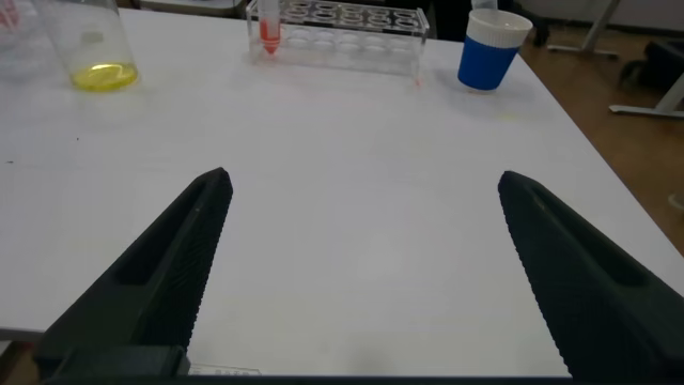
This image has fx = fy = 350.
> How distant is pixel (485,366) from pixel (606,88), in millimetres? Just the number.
2762
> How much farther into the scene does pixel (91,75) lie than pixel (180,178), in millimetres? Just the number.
82
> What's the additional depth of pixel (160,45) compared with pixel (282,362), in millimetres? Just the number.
305
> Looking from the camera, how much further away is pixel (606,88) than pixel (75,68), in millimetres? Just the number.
1865
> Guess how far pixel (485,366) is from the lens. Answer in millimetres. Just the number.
220
